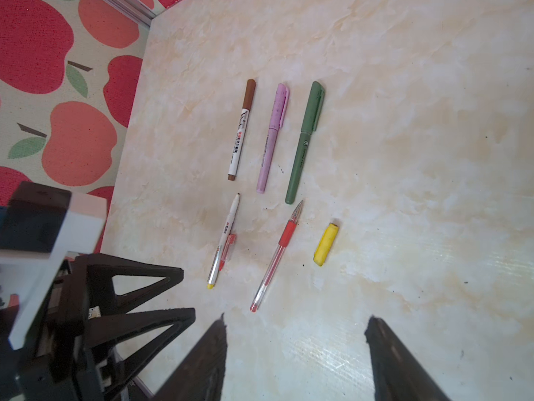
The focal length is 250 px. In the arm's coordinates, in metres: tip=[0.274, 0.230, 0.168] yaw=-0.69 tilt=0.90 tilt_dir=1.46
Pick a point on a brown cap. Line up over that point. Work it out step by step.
Brown cap: at (249, 94)
Going straight down, the gripper lands at: (392, 289)
Gap right in the picture ≈ -0.174 m
Gap up in the picture ≈ 0.245 m
Picture right, in the arm's axes = (cos(yaw), sin(yaw)) = (cos(-0.69), sin(-0.69)) = (0.771, -0.637)
Picture up, in the arm's axes = (-sin(yaw), cos(yaw)) = (0.637, 0.771)
Move = gap right × picture right + gap up × picture up = -0.174 × (0.771, -0.637) + 0.245 × (0.637, 0.771) = (0.022, 0.300) m
Goal = tip + move = (0.274, 0.230) + (0.022, 0.300) = (0.296, 0.530) m
Length of the move = √(0.022² + 0.300²) = 0.301 m
Lined up before the move (within 0.02 m)? 0.301 ≥ 0.02, so no
